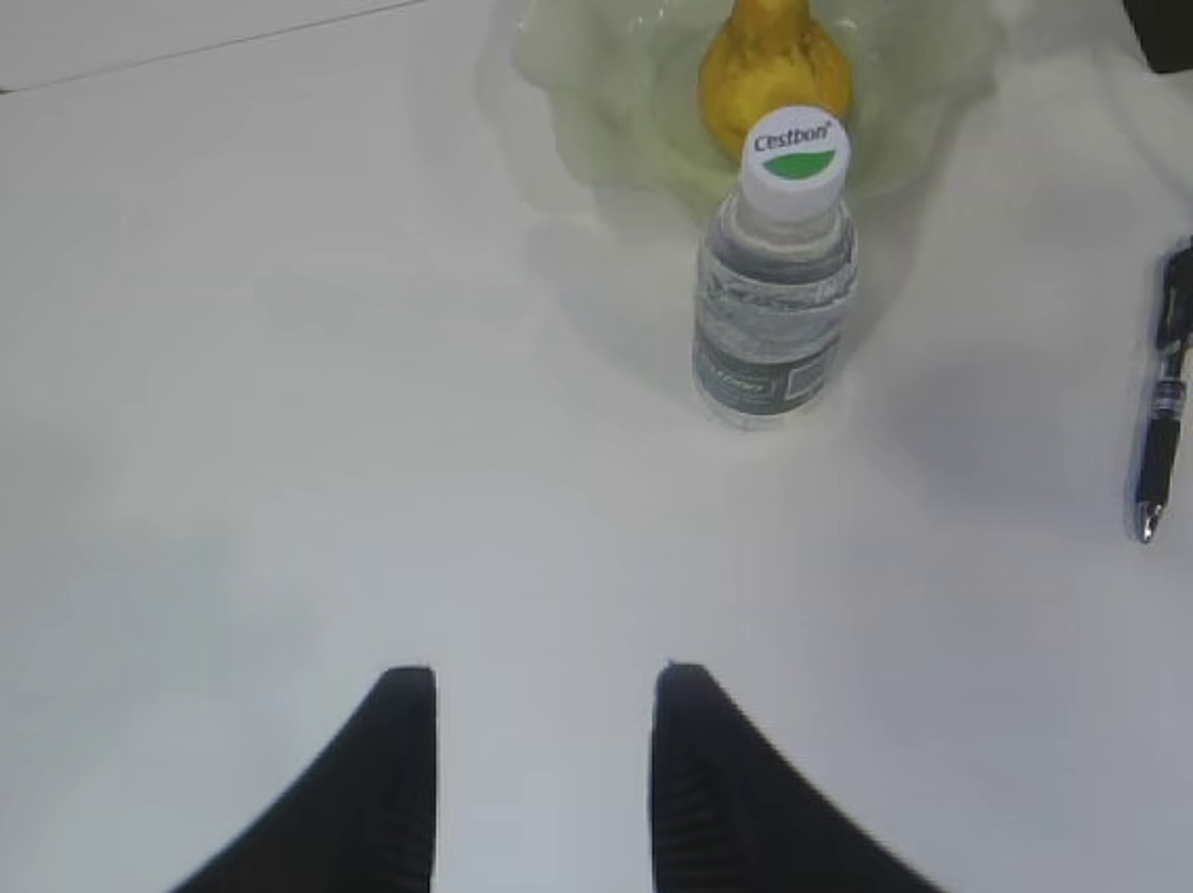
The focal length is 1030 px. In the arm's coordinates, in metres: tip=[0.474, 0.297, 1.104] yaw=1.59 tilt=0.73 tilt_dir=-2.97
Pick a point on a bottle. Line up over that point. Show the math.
Bottle: pixel (781, 246)
Where the gripper would land: (639, 821)
Offset right in the picture ≈ 0.057 m
Offset up in the picture ≈ 0.174 m
Picture right, in the arm's axes = (cos(yaw), sin(yaw)) = (cos(1.59), sin(1.59)) = (-0.019, 1.000)
Picture up, in the arm's axes = (-sin(yaw), cos(yaw)) = (-1.000, -0.019)
Move = offset right · picture right + offset up · picture up = 0.057 · (-0.019, 1.000) + 0.174 · (-1.000, -0.019) = (-0.175, 0.054) m
Target = tip + move = (0.474, 0.297) + (-0.175, 0.054) = (0.299, 0.351) m
Distance to move = √((-0.175)² + 0.054²) = 0.183 m
Already lined up (within 0.02 m)? 0.183 ≥ 0.02, so no
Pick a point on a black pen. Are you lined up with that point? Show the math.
Black pen: pixel (1177, 315)
Where the gripper would land: (639, 821)
Offset right in the picture ≈ 0.238 m
Offset up in the picture ≈ 0.207 m
Picture right, in the arm's axes = (cos(yaw), sin(yaw)) = (cos(1.59), sin(1.59)) = (-0.019, 1.000)
Picture up, in the arm's axes = (-sin(yaw), cos(yaw)) = (-1.000, -0.019)
Move = offset right · picture right + offset up · picture up = 0.238 · (-0.019, 1.000) + 0.207 · (-1.000, -0.019) = (-0.212, 0.234) m
Target = tip + move = (0.474, 0.297) + (-0.212, 0.234) = (0.262, 0.531) m
Distance to move = √((-0.212)² + 0.234²) = 0.316 m
Lined up (within 0.02 m)? 0.316 ≥ 0.02, so no
